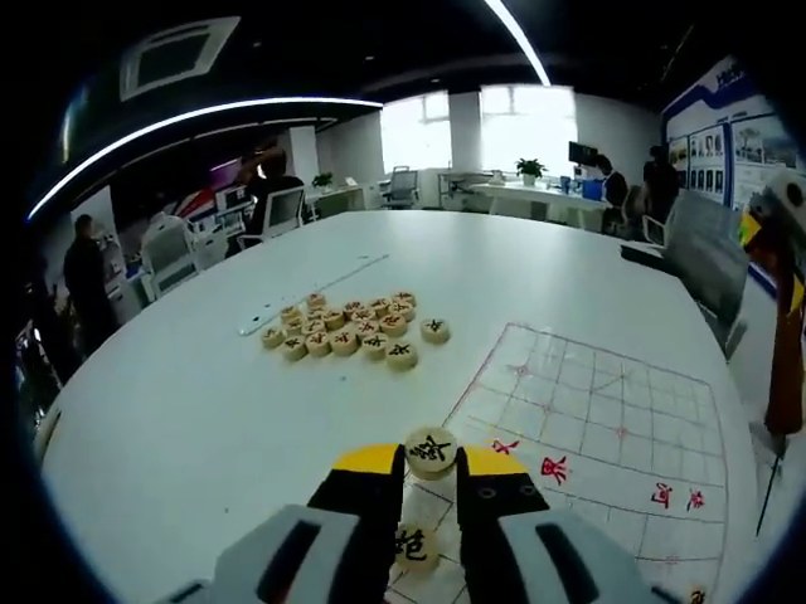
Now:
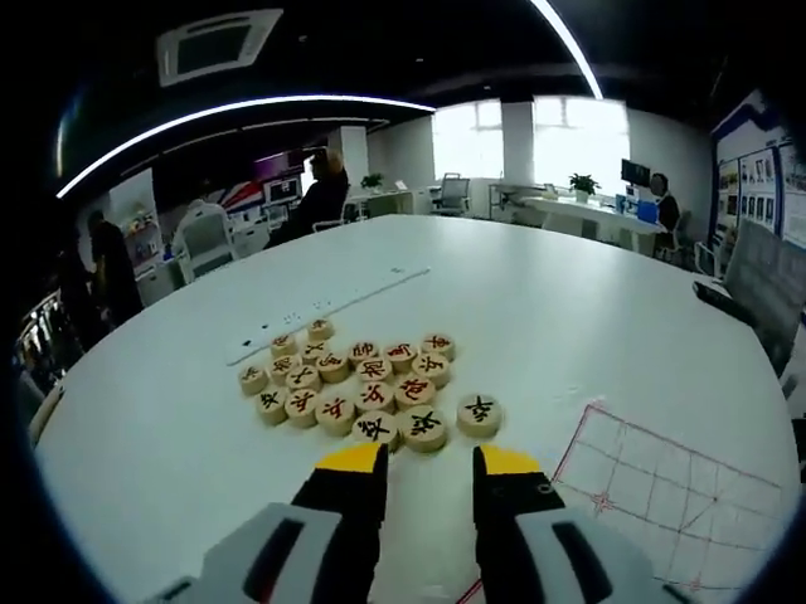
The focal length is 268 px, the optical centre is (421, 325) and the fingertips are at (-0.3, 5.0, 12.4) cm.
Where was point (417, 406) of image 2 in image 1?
[395, 331]
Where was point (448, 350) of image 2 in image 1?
[411, 299]
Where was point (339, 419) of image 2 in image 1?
[346, 343]
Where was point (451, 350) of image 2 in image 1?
[413, 299]
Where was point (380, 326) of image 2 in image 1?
[361, 292]
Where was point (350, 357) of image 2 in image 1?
[345, 311]
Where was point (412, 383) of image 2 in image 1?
[390, 318]
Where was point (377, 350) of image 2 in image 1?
[362, 305]
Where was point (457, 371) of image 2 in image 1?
[419, 312]
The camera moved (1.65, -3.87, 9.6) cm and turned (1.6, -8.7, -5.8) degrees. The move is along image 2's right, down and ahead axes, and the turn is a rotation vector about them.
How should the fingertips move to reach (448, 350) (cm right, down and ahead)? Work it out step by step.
Match in image 1: (411, 299)
Lens distortion: small
Corrected for the turn = (411, 299) rotated by (-1.6, 8.7, 5.8) degrees = (454, 308)
Shift in y = 308 - 350 = -42 px
Pixels from centre = 308 - 325 = -17 px
Depth = (focal length × move down - pixels from centre × move ahead) / shift = (268 × (-3.87) - (-17) × 9.6) / (-42) = (-1037.16 - (-163.2)) / (-42) = -873.96 / (-42) = 20.8 cm
Right of the camera = (x - centre x) × depth / focal length = (448 - 421) × 20.8 / 268 = 2.1 cm
Down from the camera = (y - centre y) × depth / focal length = (350 - 325) × 20.8 / 268 = 1.9 cm
From the fingertips = (right, down, depth) - fingertips = (2.1, 1.9, 20.8) - (-0.3, 5.0, 12.4) = (2.4, -3.1, 8.4) cm
Is that point where the fingertips would close? no
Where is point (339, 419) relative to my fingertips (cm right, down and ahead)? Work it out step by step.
Match in image 1: (346, 343)
Lens distortion: too large to triangulate
Depth ≈ 14.7 cm
Right of the camera ≈ -4.9 cm
Down from the camera ≈ 5.6 cm
From the fingertips = (right, down, depth) - fingertips = (-4.9, 5.6, 14.7) - (-0.3, 5.0, 12.4) = (-4.6, 0.6, 2.3) cm
Is that point where the fingertips would close? no
